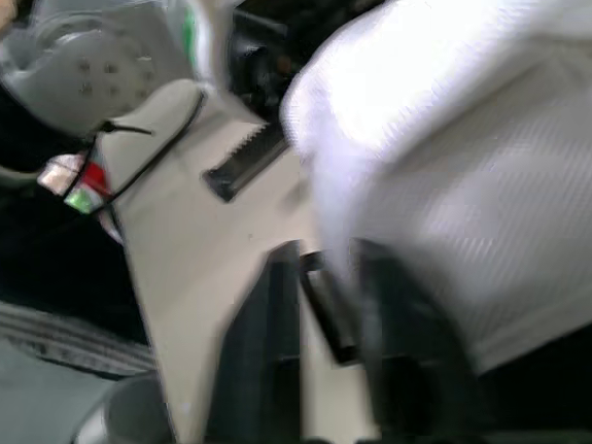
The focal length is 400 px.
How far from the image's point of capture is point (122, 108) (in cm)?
20.5

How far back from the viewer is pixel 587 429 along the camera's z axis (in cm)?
9.3

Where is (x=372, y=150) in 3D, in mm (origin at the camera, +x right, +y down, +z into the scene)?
(16, -15, 85)

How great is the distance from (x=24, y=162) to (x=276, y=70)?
0.508ft

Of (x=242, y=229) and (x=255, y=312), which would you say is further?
(x=242, y=229)

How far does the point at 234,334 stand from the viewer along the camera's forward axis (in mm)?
73

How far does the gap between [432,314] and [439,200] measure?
0.03 metres

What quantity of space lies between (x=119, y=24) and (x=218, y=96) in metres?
0.07

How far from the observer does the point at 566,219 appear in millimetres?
85

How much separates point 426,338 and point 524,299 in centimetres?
3.5

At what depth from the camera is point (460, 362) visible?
6.5cm

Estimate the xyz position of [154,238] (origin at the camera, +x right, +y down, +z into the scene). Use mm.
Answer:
(-82, 10, 232)

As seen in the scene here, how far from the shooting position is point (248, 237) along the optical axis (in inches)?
7.62

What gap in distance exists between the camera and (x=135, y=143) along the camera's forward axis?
0.30 metres

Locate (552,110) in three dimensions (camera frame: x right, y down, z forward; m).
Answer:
(0.056, -0.024, 0.085)

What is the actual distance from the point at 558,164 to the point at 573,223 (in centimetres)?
1.3

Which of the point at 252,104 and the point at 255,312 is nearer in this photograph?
the point at 255,312

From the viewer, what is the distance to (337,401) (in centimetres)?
12.2

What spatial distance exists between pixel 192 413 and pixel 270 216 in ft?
0.30

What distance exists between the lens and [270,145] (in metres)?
0.15

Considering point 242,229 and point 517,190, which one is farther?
point 242,229
